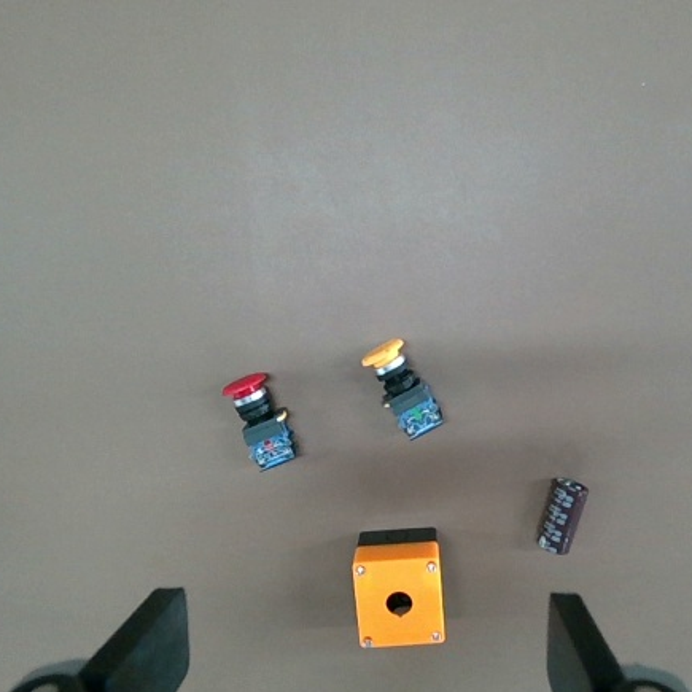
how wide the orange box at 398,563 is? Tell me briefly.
Probably around 2.8 inches.
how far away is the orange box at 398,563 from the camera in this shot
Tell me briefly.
Maybe 19.8 inches.
